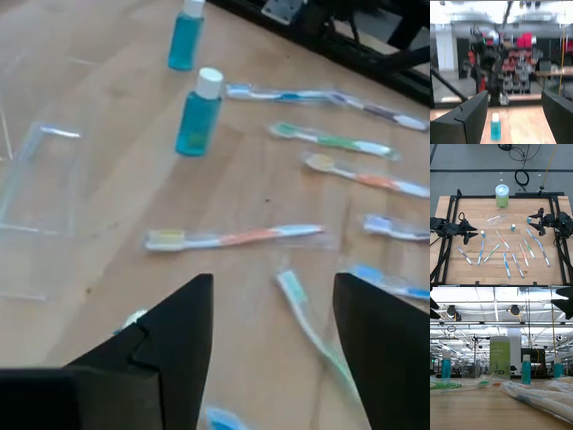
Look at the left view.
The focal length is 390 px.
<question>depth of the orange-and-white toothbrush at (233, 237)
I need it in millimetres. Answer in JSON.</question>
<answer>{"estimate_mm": 355}</answer>
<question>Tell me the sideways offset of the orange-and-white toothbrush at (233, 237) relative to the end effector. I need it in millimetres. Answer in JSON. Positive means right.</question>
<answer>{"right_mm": -13}</answer>
